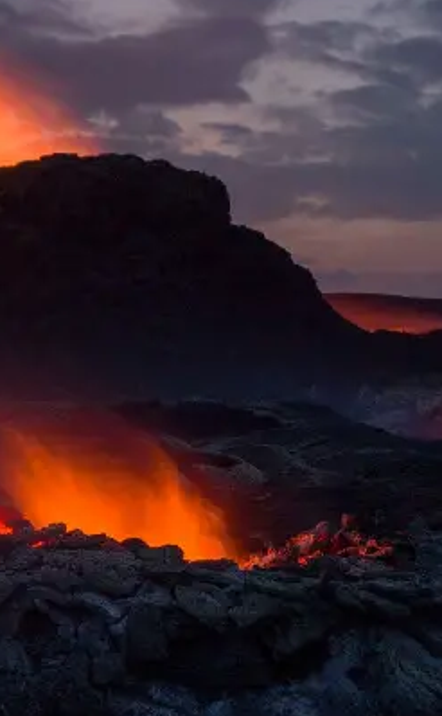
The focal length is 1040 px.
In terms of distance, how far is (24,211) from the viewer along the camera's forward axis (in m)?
29.9

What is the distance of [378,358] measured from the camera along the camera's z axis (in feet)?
106

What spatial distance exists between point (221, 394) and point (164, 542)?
12.3m

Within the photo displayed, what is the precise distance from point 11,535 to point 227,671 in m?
3.38

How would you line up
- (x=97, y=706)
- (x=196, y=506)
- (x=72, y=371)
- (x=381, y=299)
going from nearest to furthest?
1. (x=97, y=706)
2. (x=196, y=506)
3. (x=72, y=371)
4. (x=381, y=299)

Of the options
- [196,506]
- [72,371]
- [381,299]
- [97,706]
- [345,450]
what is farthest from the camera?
[381,299]

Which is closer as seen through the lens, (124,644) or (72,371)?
(124,644)

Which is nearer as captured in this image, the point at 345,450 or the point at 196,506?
the point at 196,506

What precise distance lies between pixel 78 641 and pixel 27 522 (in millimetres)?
4169

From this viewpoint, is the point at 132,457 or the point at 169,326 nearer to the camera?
the point at 132,457

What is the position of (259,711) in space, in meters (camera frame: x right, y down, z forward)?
(0.32, 2.95, 8.61)

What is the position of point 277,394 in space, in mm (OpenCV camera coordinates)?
(1488, 972, 27484)

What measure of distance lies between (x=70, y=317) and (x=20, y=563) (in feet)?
61.8

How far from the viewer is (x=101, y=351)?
27829 millimetres

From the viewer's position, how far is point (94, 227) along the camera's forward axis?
30115 millimetres

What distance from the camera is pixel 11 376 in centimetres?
2667

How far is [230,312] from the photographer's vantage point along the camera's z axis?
1187 inches

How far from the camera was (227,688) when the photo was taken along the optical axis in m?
8.78

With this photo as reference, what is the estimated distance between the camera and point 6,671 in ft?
28.1

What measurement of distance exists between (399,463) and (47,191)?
16.8 m

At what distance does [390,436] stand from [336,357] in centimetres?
1112

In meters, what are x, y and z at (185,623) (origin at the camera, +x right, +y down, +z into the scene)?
(-0.31, 2.35, 9.14)

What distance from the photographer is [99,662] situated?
868cm
